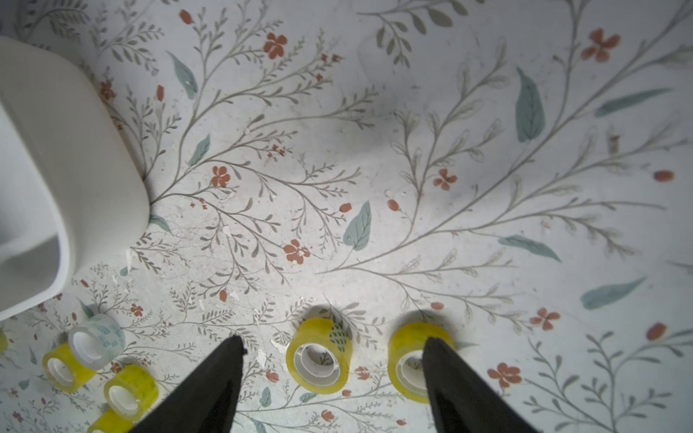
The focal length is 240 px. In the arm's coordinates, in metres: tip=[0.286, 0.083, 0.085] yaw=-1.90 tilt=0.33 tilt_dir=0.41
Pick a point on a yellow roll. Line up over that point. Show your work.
Yellow roll: at (131, 391)
Spot straight below the gripper: (364, 263)
Gap right in the picture ≈ -0.224 m
Gap up in the picture ≈ -0.145 m
Picture right, in the arm's axes = (cos(yaw), sin(yaw)) = (cos(-1.90), sin(-1.90)) = (-0.323, -0.946)
Picture up, in the arm's axes = (-sin(yaw), cos(yaw)) = (0.946, -0.323)
Move = gap right × picture right + gap up × picture up = -0.224 × (-0.323, -0.946) + (-0.145) × (0.946, -0.323) = (-0.065, 0.259) m
Target = tip + move = (0.286, 0.083) + (-0.065, 0.259) = (0.221, 0.342) m
Distance to move = √((-0.065)² + 0.259²) = 0.267 m
Lined up already (within 0.02 m)? 0.267 ≥ 0.02, so no
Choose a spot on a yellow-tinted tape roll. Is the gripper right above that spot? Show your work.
Yellow-tinted tape roll: at (316, 357)
Spot straight below the gripper: (364, 263)
Gap right in the picture ≈ -0.037 m
Gap up in the picture ≈ -0.082 m
Picture right, in the arm's axes = (cos(yaw), sin(yaw)) = (cos(-1.90), sin(-1.90)) = (-0.323, -0.946)
Picture up, in the arm's axes = (-sin(yaw), cos(yaw)) = (0.946, -0.323)
Move = gap right × picture right + gap up × picture up = -0.037 × (-0.323, -0.946) + (-0.082) × (0.946, -0.323) = (-0.066, 0.061) m
Target = tip + move = (0.286, 0.083) + (-0.066, 0.061) = (0.220, 0.144) m
Distance to move = √((-0.066)² + 0.061²) = 0.090 m
Lined up (within 0.02 m)? 0.090 ≥ 0.02, so no
